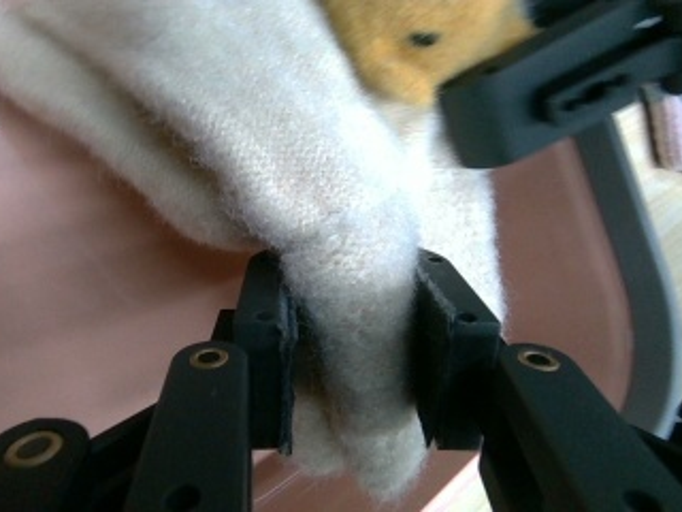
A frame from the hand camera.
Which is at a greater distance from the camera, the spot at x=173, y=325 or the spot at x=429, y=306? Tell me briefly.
The spot at x=173, y=325 sits farther back.

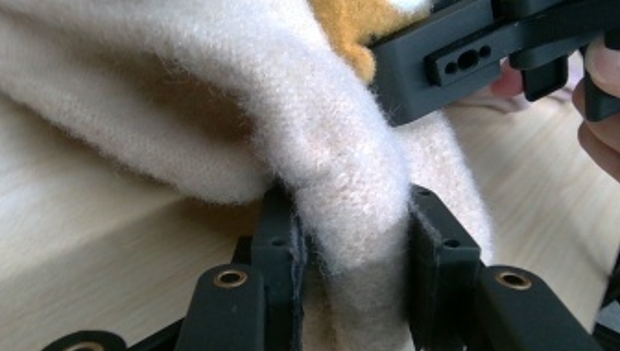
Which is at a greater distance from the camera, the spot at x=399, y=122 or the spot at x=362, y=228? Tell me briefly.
The spot at x=399, y=122 sits farther back.

